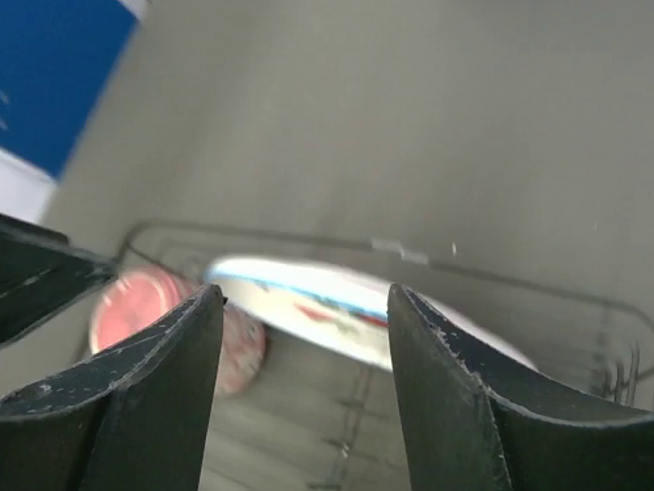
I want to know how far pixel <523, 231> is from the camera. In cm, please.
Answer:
About 41.5 centimetres from the camera.
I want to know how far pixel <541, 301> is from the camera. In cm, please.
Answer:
About 39.0 centimetres from the camera.
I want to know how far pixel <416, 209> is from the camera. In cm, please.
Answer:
About 46.3 centimetres from the camera.
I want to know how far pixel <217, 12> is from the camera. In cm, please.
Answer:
About 70.9 centimetres from the camera.
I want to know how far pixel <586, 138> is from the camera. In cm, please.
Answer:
About 41.8 centimetres from the camera.
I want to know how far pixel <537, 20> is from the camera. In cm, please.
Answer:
About 47.7 centimetres from the camera.
